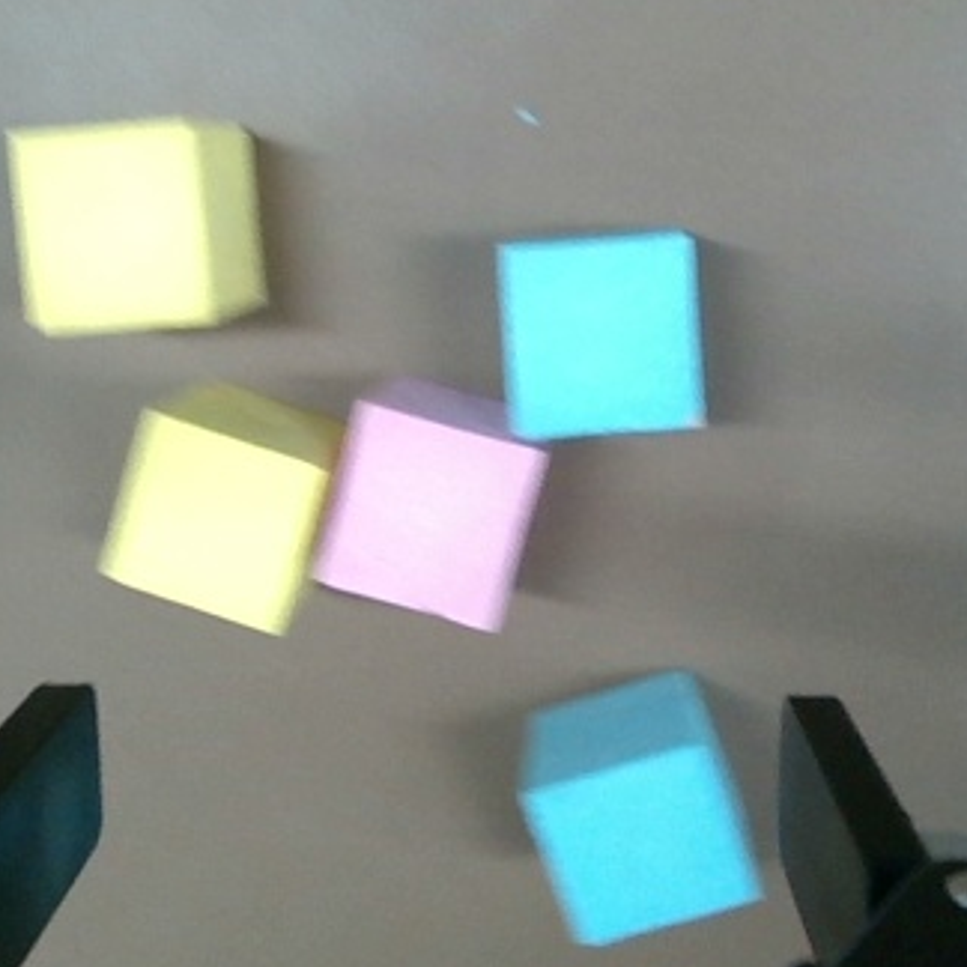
1. Hey, how wide's the yellow block near 135,213? Answer in a sentence.
The yellow block near 135,213 is approximately 8.0cm in width.
2. Where along the depth axis is the pink block near 434,484, counting from the camera? Answer in a sentence.
The photo places the pink block near 434,484 at a depth of 37.4cm.
3. Roughly how far is the pink block near 434,484 from the yellow block near 135,213 in the actual scene? Answer in a sentence.
A string stretched from the pink block near 434,484 to the yellow block near 135,213 would measure 12.9cm.
